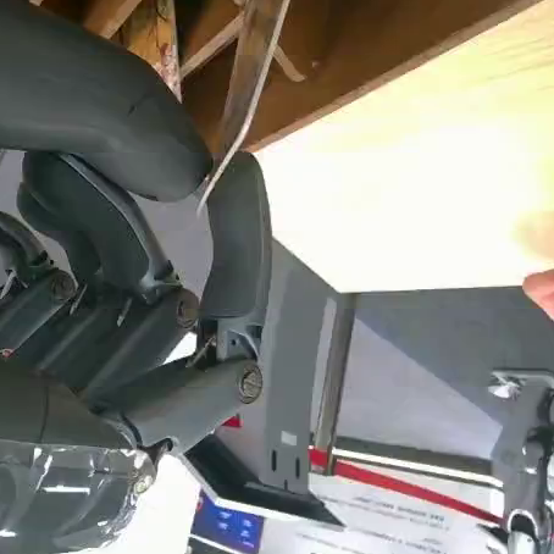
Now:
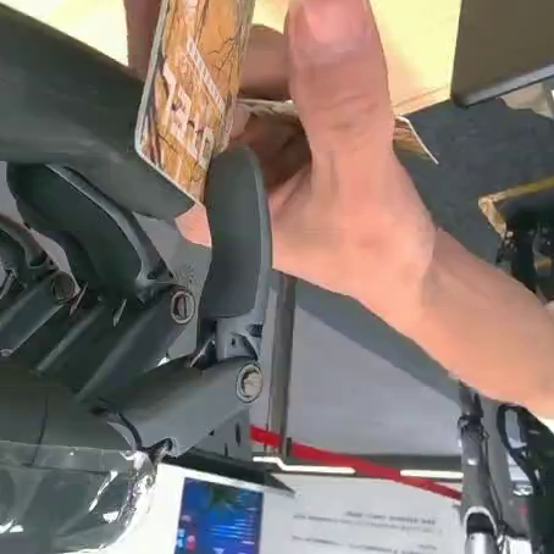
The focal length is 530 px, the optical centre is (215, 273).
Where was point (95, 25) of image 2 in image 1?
[298, 170]
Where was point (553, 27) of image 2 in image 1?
out of view
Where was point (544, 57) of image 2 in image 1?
out of view
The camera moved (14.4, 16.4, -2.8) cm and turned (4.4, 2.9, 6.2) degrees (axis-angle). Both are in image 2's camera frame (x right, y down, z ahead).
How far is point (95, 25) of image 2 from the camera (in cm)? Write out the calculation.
In image 1: (298, 170)
Lens distortion: small
Corrected for the turn = (298, 170) rotated by (-4.4, -2.9, -6.2) degrees = (261, 205)
Disparity in y = 205 - 25 = 180 px
Pixels from centre = 205 - 273 = -68 px
Depth = (focal length * move down - pixels from centre * move ahead) / disparity = (530 * 16.4 - (-68) * (-2.8)) / 180 = (8692 - 190.4) / 180 = 8501.6 / 180 = 47.2 cm
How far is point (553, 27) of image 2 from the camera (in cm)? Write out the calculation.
In image 1: out of view, so can't triangulate
Depth by eye ~ 17.0 cm
